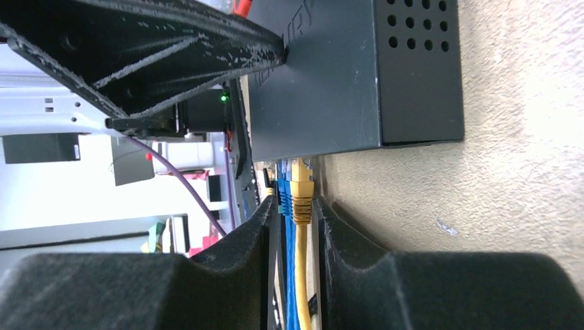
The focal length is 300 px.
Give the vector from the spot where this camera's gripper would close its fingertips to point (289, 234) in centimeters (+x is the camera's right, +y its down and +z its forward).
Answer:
(-0.2, 1.0, 1.8)

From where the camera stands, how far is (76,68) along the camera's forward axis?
4.50 inches

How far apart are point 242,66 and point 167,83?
0.127ft

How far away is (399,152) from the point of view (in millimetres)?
99

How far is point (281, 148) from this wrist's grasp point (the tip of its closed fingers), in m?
0.037

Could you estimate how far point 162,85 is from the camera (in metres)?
0.140

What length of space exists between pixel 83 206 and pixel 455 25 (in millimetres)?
2911

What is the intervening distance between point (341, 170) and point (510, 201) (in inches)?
3.09

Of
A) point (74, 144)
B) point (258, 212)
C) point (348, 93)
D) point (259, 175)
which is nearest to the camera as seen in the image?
point (348, 93)

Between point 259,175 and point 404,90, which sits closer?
point 404,90

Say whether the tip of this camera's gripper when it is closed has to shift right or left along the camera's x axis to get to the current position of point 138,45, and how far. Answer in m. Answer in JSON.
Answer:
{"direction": "left", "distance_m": 0.062}

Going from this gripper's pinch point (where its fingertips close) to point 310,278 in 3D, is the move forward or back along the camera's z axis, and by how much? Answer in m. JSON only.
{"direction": "forward", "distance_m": 0.040}

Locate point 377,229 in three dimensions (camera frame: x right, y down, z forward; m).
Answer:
(0.031, 0.023, 0.114)

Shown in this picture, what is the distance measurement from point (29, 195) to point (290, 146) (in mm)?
2999

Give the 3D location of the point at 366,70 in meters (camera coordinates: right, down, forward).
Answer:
(0.017, -0.024, 0.072)

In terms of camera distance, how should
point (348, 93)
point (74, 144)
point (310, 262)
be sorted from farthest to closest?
1. point (74, 144)
2. point (310, 262)
3. point (348, 93)

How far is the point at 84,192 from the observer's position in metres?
2.376

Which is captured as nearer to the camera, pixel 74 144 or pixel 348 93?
pixel 348 93

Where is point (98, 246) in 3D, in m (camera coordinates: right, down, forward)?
(-1.678, 0.651, 2.489)

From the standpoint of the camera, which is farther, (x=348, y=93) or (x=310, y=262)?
(x=310, y=262)

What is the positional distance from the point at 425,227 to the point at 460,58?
47 millimetres

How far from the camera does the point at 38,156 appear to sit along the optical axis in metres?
1.004

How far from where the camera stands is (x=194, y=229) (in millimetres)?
2428

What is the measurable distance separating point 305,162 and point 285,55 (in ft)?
0.172

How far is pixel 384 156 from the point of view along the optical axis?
0.106 m

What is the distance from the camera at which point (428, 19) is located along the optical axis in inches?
2.82

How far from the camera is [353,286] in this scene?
0.049 metres
